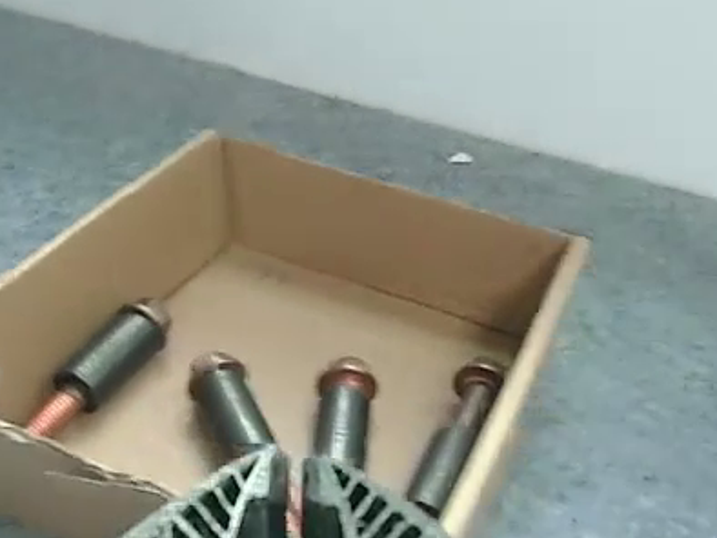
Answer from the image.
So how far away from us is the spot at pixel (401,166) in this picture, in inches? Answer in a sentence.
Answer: Seen from the camera, the spot at pixel (401,166) lies at a depth of 16.5 in.
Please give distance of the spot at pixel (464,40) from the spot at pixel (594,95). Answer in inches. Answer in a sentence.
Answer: A straight line from the spot at pixel (464,40) to the spot at pixel (594,95) would be 2.8 in long.
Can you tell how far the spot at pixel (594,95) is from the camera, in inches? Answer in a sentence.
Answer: In this image, the depth of the spot at pixel (594,95) is roughly 16.4 in.
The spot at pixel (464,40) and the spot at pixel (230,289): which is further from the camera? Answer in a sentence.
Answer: Between the spot at pixel (464,40) and the spot at pixel (230,289), the more distant from the lens is the spot at pixel (464,40).
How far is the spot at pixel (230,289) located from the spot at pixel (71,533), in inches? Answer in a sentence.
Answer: Between the spot at pixel (230,289) and the spot at pixel (71,533), the distance is 4.9 in.
